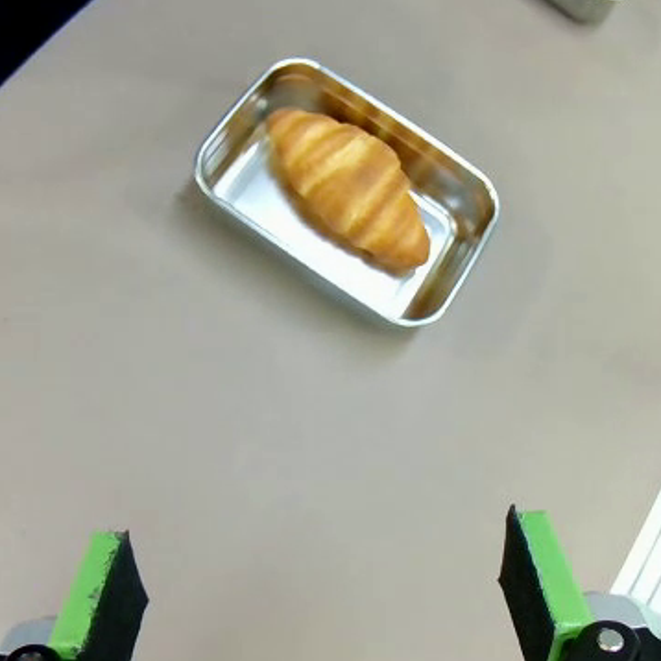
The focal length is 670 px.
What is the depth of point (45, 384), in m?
0.417
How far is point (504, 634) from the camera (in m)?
0.435
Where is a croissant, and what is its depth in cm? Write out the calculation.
Location: (348, 185)
Endpoints: (266, 137), (425, 231)
Apparent size = sqrt((425 - 266)**2 + (231 - 137)**2) = 185 px
True size ~ 12.9 cm
Depth = focal length * true size / apparent size = 670 * 12.9 / 185 = 46.7 cm
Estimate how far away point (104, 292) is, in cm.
43.6
